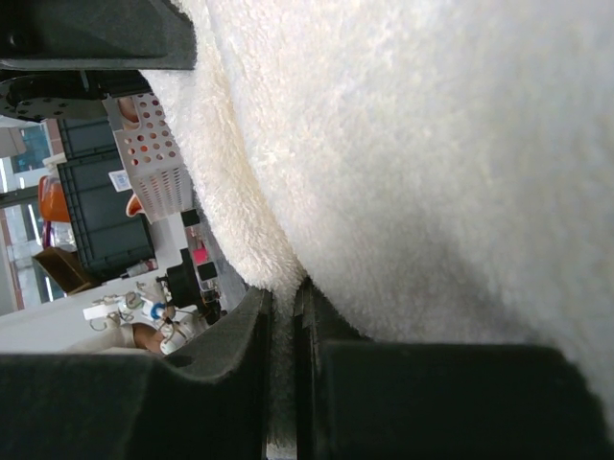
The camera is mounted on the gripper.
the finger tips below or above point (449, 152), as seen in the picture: below
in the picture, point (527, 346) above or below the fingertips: below
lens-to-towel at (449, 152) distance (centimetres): 7
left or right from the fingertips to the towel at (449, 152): right
